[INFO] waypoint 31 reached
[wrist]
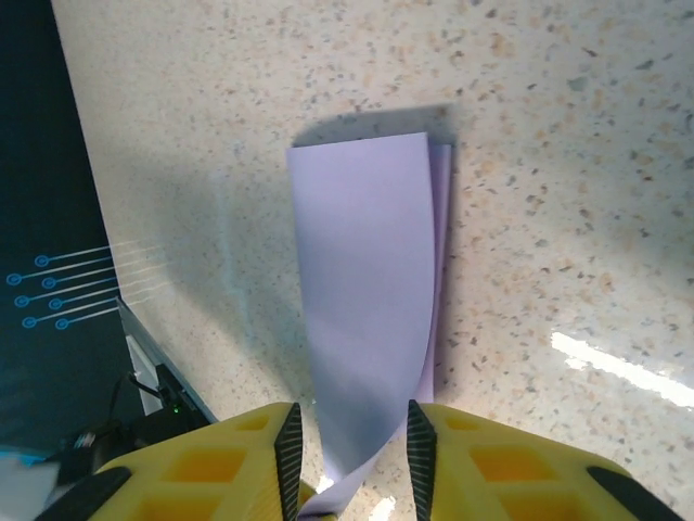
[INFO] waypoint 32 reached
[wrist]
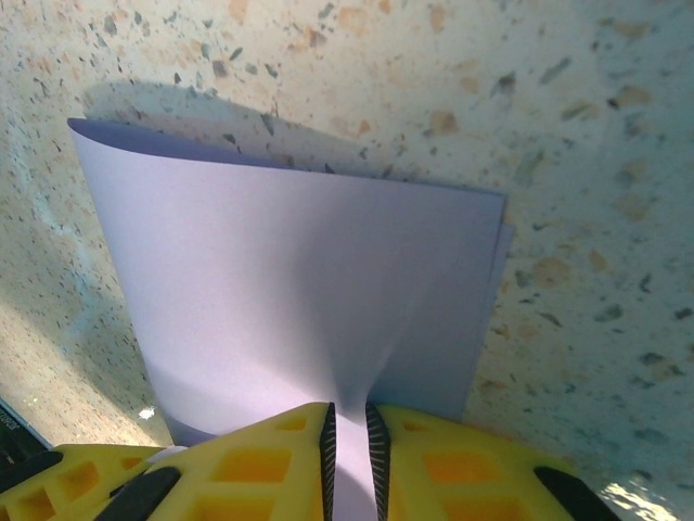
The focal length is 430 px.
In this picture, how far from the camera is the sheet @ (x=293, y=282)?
Estimated at 3.3 inches.
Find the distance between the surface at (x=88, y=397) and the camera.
8.3 inches from the camera.
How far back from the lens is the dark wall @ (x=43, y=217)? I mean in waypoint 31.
Depth: 24.2 inches.
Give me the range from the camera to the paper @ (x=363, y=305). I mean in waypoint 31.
Roughly 7.5 inches.
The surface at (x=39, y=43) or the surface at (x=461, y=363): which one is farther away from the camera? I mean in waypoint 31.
The surface at (x=39, y=43) is the farther one.
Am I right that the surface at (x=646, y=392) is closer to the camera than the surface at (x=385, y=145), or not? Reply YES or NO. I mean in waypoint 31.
YES
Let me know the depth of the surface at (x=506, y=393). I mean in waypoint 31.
5.8 inches, roughly.
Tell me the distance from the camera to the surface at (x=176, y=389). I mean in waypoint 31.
20.5 inches from the camera.
